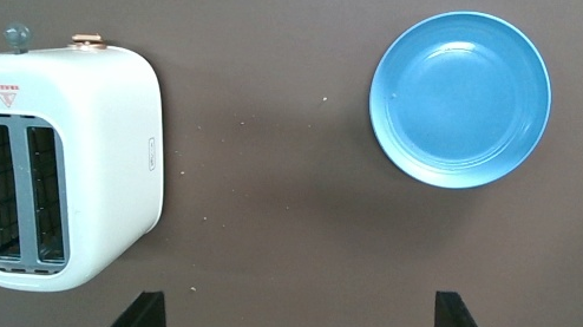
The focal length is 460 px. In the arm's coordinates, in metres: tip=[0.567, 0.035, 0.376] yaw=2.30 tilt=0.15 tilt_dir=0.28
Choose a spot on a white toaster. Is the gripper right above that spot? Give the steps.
White toaster: pixel (56, 170)
Where the gripper would land: (343, 107)
Gap right in the image ≈ -0.270 m
Gap up in the image ≈ -0.034 m
Image right, in the arm's axes = (cos(yaw), sin(yaw)) = (cos(2.30), sin(2.30)) = (-0.666, 0.746)
Image up, in the arm's axes = (-sin(yaw), cos(yaw)) = (-0.746, -0.666)
Move = gap right × image right + gap up × image up = -0.270 × (-0.666, 0.746) + (-0.034) × (-0.746, -0.666) = (0.205, -0.179) m
New position = tip + move = (0.567, 0.035) + (0.205, -0.179) = (0.772, -0.144) m
Length of the move = √(0.205² + (-0.179)²) = 0.272 m
Lined up (within 0.02 m)? 0.272 ≥ 0.02, so no
